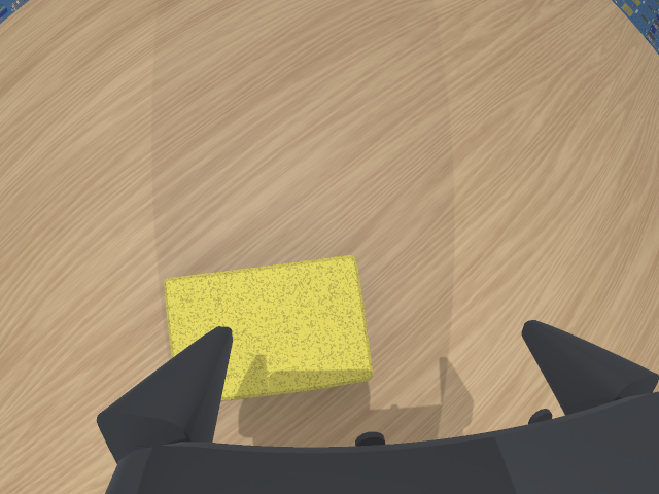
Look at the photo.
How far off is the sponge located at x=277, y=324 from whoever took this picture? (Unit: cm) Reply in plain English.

The sponge located at x=277, y=324 lies at roughly 18.2cm from the camera.

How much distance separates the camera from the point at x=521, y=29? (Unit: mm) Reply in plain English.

The point at x=521, y=29 is at a depth of 289mm.

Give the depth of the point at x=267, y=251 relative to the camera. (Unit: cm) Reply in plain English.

Along the camera's viewing axis, the point at x=267, y=251 is 21.7cm out.

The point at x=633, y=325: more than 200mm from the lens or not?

Yep.

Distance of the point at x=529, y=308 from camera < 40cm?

Yep.

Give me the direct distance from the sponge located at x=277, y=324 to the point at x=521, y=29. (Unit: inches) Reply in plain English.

The 3D distance between the sponge located at x=277, y=324 and the point at x=521, y=29 comes to 14.0in.

